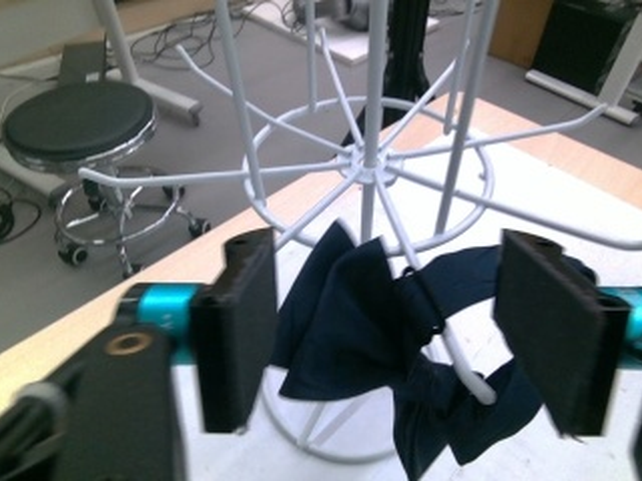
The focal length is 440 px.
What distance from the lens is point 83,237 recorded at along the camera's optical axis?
1.276 m

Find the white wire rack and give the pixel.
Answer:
(368, 171)

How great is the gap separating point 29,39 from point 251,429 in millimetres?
1704

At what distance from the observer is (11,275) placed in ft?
4.067

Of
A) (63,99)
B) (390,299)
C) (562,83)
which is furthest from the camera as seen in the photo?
(562,83)

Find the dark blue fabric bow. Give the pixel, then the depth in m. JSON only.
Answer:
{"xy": [362, 331], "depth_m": 0.137}

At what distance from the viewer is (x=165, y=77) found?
200.8 cm

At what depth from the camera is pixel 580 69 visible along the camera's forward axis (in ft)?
6.046

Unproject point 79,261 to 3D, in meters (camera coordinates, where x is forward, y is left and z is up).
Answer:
(1.247, 0.671, -0.059)

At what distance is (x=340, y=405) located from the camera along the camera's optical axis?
31.6 centimetres

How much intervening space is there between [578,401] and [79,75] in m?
2.220

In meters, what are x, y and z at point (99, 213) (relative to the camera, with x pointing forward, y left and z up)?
(1.310, 0.648, 0.079)

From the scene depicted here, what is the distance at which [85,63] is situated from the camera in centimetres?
194.7

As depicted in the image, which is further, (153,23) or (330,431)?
(153,23)

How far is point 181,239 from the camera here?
1.323 metres

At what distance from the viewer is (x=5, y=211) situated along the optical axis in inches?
54.64

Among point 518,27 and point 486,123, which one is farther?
point 518,27

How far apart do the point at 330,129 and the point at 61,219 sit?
977mm

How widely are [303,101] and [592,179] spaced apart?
4.923ft
